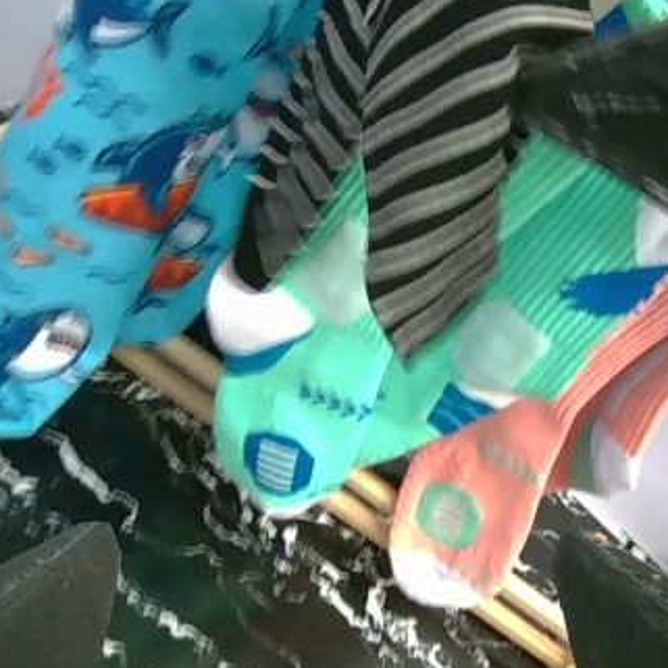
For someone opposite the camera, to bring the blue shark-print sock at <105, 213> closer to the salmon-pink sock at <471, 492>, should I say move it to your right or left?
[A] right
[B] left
[B]
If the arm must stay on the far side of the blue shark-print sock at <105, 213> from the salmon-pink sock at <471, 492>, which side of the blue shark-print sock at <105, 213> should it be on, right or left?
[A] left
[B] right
[A]
